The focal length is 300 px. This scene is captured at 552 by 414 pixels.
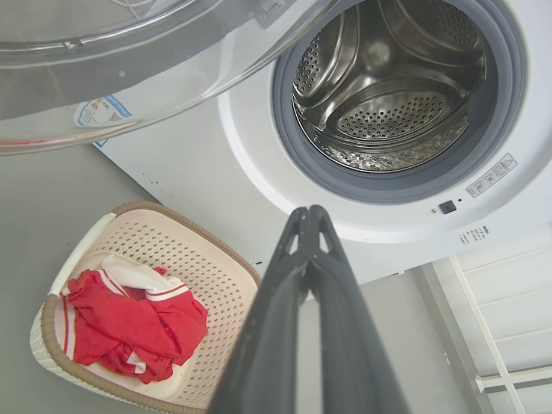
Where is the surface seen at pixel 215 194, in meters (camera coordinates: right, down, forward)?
(-0.110, -0.023, 0.568)

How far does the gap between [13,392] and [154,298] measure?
0.622ft

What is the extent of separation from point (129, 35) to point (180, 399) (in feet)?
1.63

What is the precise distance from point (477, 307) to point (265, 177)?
1.82 meters

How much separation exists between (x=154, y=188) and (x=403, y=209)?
18.48 inches

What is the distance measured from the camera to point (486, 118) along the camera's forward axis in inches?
15.04

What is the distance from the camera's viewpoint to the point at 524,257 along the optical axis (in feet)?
5.04

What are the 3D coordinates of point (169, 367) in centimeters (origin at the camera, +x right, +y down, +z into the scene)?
(-16.2, 24.6, 47.9)

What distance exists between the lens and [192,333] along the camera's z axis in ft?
1.61

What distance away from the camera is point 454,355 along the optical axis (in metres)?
1.63

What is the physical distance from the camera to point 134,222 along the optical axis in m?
0.48

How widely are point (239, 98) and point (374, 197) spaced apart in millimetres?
277

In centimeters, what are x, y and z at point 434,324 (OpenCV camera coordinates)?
(92.9, 69.3, 164.3)

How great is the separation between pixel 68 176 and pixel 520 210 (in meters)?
0.76

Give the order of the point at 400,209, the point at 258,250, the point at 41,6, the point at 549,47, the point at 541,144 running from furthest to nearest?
the point at 258,250
the point at 400,209
the point at 541,144
the point at 549,47
the point at 41,6

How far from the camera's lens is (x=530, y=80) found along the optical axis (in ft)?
1.09

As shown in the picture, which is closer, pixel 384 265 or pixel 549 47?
pixel 549 47

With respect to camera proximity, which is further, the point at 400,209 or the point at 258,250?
the point at 258,250

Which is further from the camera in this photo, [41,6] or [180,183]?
[180,183]

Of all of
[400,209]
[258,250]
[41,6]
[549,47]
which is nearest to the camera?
[41,6]

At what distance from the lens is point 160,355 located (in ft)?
1.48

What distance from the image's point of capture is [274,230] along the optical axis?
58.5 cm

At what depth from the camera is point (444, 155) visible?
17.75 inches
